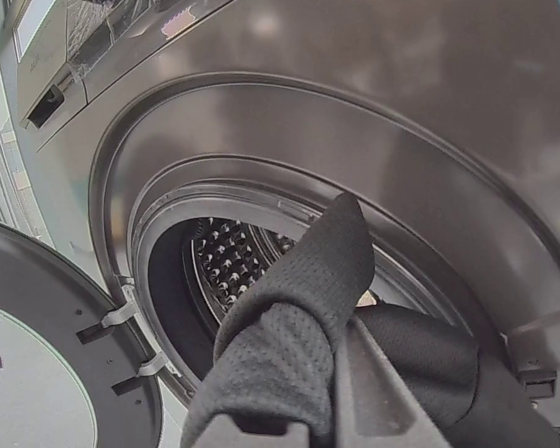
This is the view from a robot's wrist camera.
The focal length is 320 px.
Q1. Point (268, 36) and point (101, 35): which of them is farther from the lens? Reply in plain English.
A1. Point (101, 35) is deeper.

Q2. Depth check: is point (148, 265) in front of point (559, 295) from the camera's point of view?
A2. No.

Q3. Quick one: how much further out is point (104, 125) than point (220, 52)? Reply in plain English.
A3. By about 0.087 m.

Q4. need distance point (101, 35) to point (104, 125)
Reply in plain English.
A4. Around 0.073 m, point to point.

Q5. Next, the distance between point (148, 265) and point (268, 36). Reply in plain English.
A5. They're about 0.240 m apart.

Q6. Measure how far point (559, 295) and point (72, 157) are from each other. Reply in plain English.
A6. About 0.392 m, straight-line.

